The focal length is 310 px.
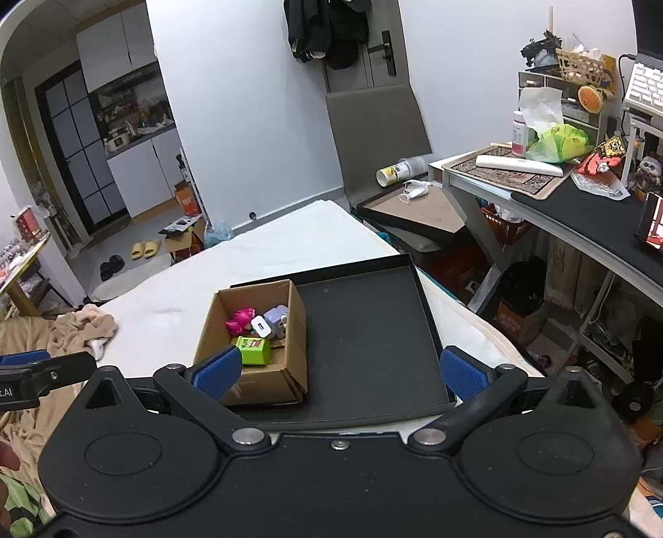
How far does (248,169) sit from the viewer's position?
5.390ft

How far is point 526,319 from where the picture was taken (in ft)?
2.489

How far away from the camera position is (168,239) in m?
1.593

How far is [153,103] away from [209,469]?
3.288 meters

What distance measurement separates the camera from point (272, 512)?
0.037 meters

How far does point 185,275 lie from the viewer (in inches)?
30.82

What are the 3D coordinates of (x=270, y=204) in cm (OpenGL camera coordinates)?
(-42.3, 42.2, -182.0)

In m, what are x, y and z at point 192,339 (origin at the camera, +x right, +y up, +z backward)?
(-0.310, -0.137, -0.585)

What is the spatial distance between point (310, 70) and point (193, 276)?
1.385 metres

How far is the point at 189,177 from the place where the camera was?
1702 millimetres

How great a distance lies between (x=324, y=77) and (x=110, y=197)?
2.555 meters

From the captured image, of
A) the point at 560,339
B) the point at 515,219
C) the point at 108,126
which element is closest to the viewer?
the point at 515,219

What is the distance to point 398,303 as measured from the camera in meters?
0.563

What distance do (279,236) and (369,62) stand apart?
3.122 ft

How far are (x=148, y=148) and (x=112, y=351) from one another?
7.599 ft

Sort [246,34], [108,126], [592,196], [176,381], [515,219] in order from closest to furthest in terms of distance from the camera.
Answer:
[176,381] < [592,196] < [515,219] < [246,34] < [108,126]

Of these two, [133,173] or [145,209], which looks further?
[145,209]

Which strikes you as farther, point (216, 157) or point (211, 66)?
point (216, 157)

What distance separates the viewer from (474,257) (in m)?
0.894

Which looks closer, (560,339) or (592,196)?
(592,196)

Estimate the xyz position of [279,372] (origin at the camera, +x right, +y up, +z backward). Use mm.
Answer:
(-78, -127, -376)

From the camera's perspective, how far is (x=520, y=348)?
753 mm

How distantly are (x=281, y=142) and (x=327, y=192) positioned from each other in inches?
18.05
